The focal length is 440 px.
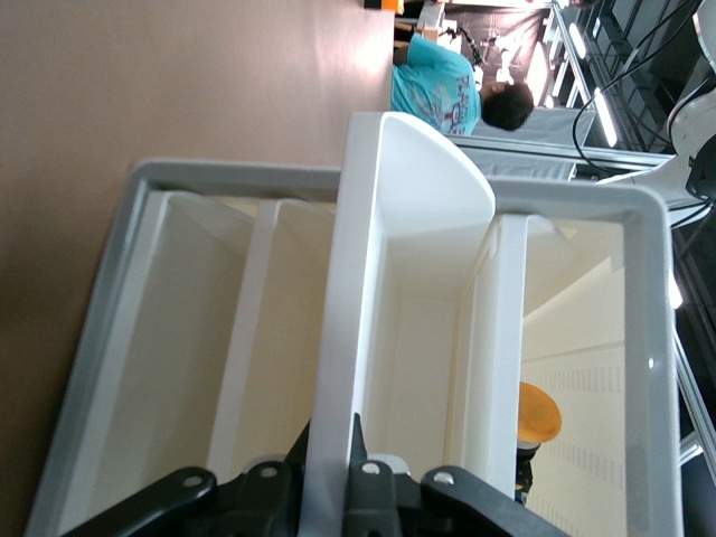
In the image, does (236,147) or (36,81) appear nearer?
(36,81)

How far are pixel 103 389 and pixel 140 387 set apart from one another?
0.070ft

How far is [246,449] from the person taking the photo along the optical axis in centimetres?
21.3

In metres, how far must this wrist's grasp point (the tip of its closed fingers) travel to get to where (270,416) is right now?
0.08

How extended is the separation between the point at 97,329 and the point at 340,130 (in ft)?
1.96

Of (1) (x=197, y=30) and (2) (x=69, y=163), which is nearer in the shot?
(2) (x=69, y=163)

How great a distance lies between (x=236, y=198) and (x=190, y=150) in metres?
0.09

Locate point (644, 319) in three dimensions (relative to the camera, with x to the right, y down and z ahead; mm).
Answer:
(130, 21, 198)

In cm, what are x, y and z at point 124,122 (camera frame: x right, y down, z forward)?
(-13.2, -8.4, 24.1)

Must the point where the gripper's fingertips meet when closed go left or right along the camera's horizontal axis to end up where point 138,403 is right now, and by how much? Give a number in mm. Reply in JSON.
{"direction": "left", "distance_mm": 113}

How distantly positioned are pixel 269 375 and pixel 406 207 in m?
0.11

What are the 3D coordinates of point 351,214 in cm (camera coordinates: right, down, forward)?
(-0.3, -2.0, 14.6)

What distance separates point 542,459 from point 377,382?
0.387ft

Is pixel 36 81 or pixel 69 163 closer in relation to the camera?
pixel 36 81

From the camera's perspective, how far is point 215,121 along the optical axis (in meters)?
0.34

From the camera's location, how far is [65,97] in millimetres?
201

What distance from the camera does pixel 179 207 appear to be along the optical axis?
0.25 m

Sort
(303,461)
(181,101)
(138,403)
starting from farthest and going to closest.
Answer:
(181,101)
(138,403)
(303,461)

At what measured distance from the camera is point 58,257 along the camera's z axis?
0.684ft

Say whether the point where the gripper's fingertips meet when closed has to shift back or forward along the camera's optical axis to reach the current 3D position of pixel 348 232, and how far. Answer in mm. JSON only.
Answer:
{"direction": "back", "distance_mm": 20}

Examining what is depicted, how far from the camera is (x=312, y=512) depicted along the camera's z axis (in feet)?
0.40

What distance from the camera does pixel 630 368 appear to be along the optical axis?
20.3 centimetres

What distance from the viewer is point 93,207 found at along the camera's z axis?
22.6 cm

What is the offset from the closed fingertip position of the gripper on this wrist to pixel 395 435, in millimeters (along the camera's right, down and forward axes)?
(36, 60, 161)

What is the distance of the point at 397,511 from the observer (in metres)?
0.10

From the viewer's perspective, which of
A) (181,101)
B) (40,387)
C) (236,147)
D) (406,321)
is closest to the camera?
(40,387)

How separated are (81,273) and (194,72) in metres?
0.16
